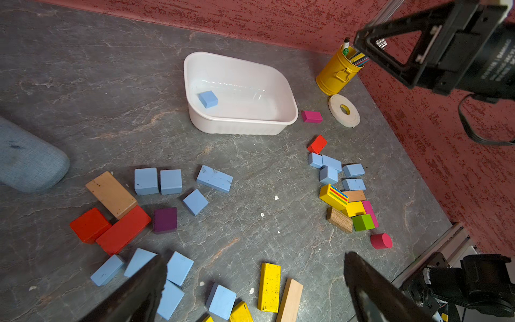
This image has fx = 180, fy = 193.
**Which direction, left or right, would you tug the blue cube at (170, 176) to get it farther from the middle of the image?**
Left

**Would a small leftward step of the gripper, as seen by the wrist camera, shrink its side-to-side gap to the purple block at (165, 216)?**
Yes

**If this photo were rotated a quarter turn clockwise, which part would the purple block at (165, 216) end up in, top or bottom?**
Top

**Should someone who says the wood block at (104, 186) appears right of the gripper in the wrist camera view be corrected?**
Yes

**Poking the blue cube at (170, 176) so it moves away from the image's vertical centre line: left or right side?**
Right

